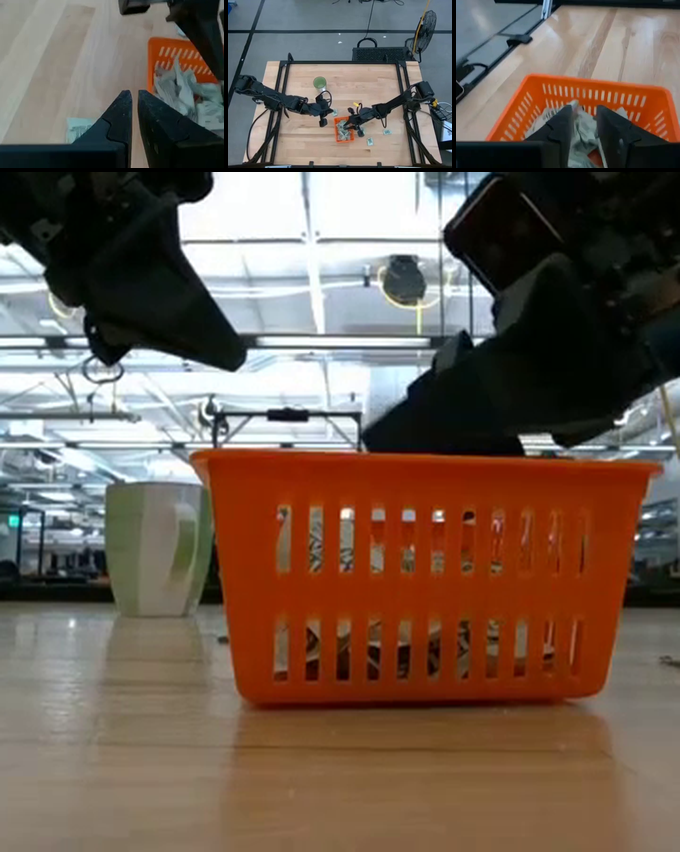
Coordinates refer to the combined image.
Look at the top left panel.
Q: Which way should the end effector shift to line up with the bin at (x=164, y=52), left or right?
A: The bin at (x=164, y=52) lies to the gripper's right.
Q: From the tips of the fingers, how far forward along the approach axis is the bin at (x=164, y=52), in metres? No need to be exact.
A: Counting only the direction the gripper points, the bin at (x=164, y=52) is ahead of the jaw tips by 0.14 meters.
